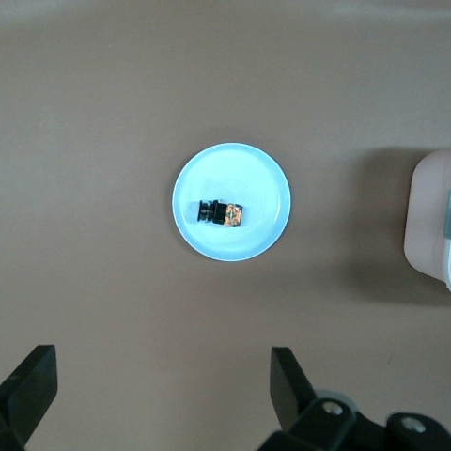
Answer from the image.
tool tip to the switch @ (222, 213):
16 inches
